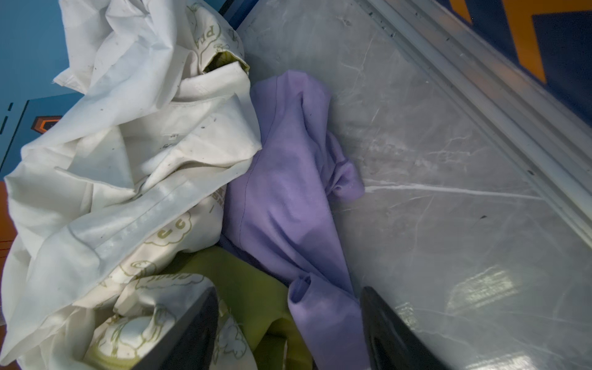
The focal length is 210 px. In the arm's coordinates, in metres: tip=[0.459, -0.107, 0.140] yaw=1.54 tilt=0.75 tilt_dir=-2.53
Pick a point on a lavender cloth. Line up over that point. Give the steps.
Lavender cloth: pixel (278, 224)
Spot straight below the gripper: (343, 251)
Gap right in the image ≈ -0.048 m
Gap up in the image ≈ 0.023 m
Image right, in the arm's axes = (cos(yaw), sin(yaw)) = (cos(1.54), sin(1.54)) = (0.031, 1.000)
Image up, in the arm's axes = (-sin(yaw), cos(yaw)) = (-1.000, 0.031)
Move = gap right × image right + gap up × image up = -0.048 × (0.031, 1.000) + 0.023 × (-1.000, 0.031) = (-0.024, -0.047) m
New position = tip + move = (0.459, -0.107) + (-0.024, -0.047) = (0.435, -0.154) m
Length of the move = √((-0.024)² + (-0.047)²) = 0.053 m
Already lined up (within 0.02 m)? 0.053 ≥ 0.02, so no
